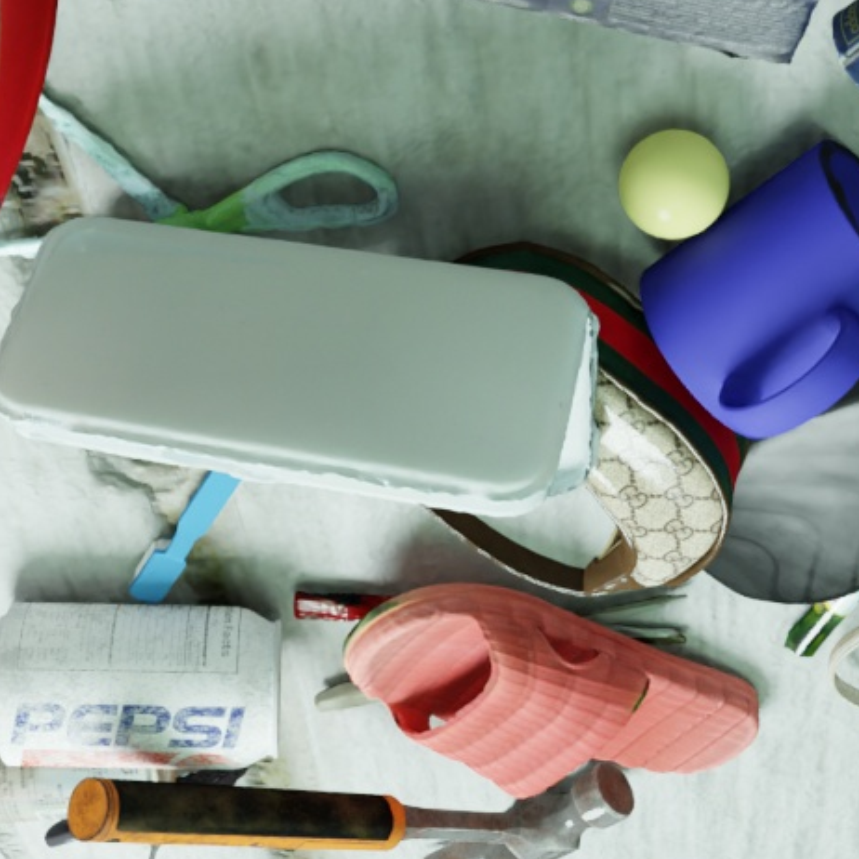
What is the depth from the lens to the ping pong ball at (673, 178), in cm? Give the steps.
Opposite edges: (673, 128), (673, 241)
True size across the line of sight ~ 4.2 cm
Size in pixels = 241 - 128 = 113 px
Focal length ~ 1710 px
Depth = focal length * true size / size in pixels = 1710 * 4.2 / 113 = 63.6 cm
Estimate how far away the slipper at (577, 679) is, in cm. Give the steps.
Opposite edges: (359, 623), (718, 765)
True size across the line of sight ~ 18.8 cm
Size in pixels = sqrt((718 - 359)**2 + (765 - 623)**2) = 386 px
Depth = focal length * true size / size in pixels = 1710 * 18.8 / 386 = 83.3 cm
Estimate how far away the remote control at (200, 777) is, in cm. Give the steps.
Opposite edges: (43, 840), (248, 769)
True size across the line of sight ~ 11.9 cm
Size in pixels = sqrt((248 - 43)**2 + (840 - 769)**2) = 217 px
Depth = focal length * true size / size in pixels = 1710 * 11.9 / 217 = 93.8 cm
